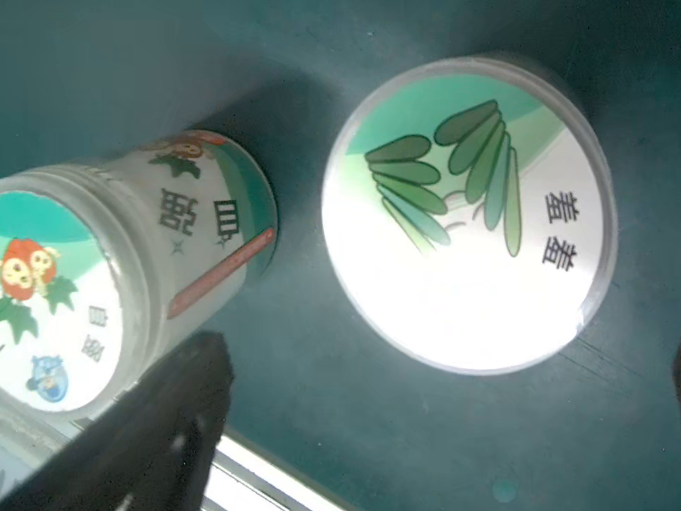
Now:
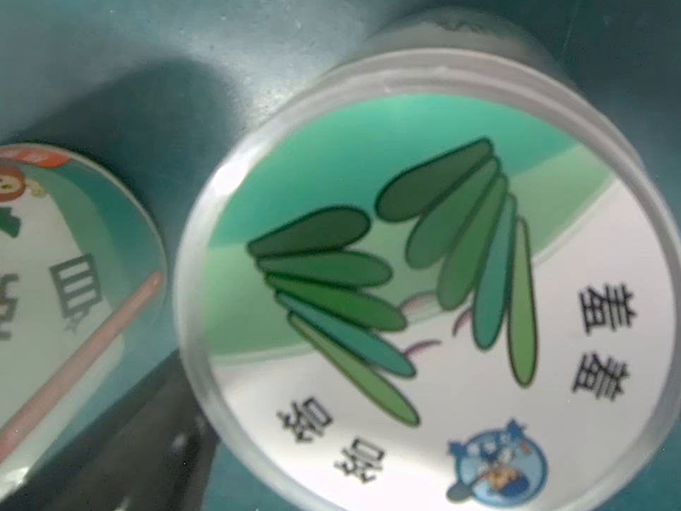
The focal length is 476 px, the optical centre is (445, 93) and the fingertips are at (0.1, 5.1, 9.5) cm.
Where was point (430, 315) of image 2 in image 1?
[461, 205]
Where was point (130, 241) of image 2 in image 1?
[258, 200]
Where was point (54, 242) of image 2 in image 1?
[217, 187]
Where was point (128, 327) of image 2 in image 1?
[251, 259]
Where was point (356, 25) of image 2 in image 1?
[418, 56]
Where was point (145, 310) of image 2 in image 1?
[261, 252]
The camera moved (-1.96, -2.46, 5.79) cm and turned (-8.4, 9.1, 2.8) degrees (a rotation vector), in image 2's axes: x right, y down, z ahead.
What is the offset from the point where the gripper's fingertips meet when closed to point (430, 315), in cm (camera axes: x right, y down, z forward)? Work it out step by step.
In image 1: (461, 205)
Lens distortion: small
With the camera's turn undone = (461, 205) rotated by (8.4, -9.1, -2.8) degrees = (389, 135)
Parallax in y = 135 − 315 = -180 px
Pixels from centre = 135 − 93 = 42 px
Depth = (focal length × move down − pixels from centre × move ahead) ÷ parallax = (476 × (-2.46) − 42 × 5.79) ÷ (-180) = (-1170.96 − 243.18) ÷ (-180) = -1414.14 ÷ (-180) = 7.9 cm
Right of the camera ≈ -0.2 cm
Down from the camera ≈ 3.4 cm
From the fingertips = (right, down, depth) − fingertips = (-0.2, 3.4, 7.9) − (0.1, 5.1, 9.5) = (-0.3, -1.7, -1.6) cm
Between the fingers? no
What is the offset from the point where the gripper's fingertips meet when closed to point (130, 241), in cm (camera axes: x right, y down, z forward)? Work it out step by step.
In image 1: (258, 200)
Lens distortion: small
With the camera's turn undone = (258, 200) rotated by (8.4, -9.1, -2.8) degrees = (174, 145)
Parallax in y = 145 − 241 = -96 px
Pixels from centre = 145 − 93 = 52 px
Depth = (focal length × move down − pixels from centre × move ahead) ÷ parallax = (476 × (-2.46) − 52 × 5.79) ÷ (-96) = (-1170.96 − 301.08) ÷ (-96) = -1472.04 ÷ (-96) = 15.3 cm
Right of the camera ≈ -10.2 cm
Down from the camera ≈ 4.5 cm
From the fingertips = (right, down, depth) − fingertips = (-10.2, 4.5, 15.3) − (0.1, 5.1, 9.5) = (-10.3, -0.6, 5.8) cm
Between the fingers? no
